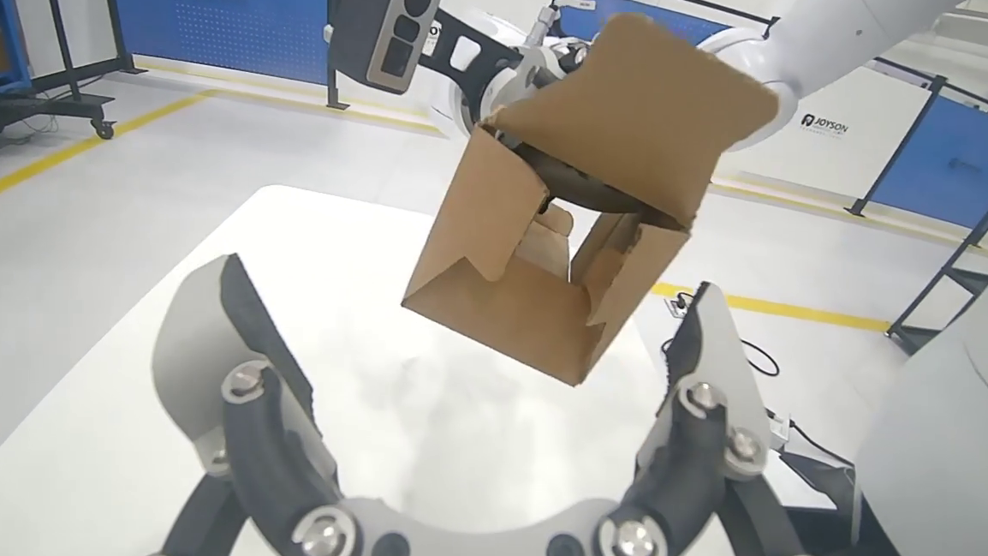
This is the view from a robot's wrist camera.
Operator: The black shelf rack near (x=909, y=338) is the target. Which way does the brown corrugated cardboard carton near (x=647, y=116) have to move in the image to reach it, right or left?
Robot: right
Operator: Would carrying the brown corrugated cardboard carton near (x=647, y=116) to the black shelf rack near (x=909, y=338) move it farther from the camera or closer to the camera?
Robot: farther
Operator: With respect to the brown corrugated cardboard carton near (x=647, y=116), does the black shelf rack near (x=909, y=338) appear down or up in the frame?
Robot: down
Operator: Is the brown corrugated cardboard carton near (x=647, y=116) skinnier than 0.2 meters? Answer yes or no.
Robot: yes
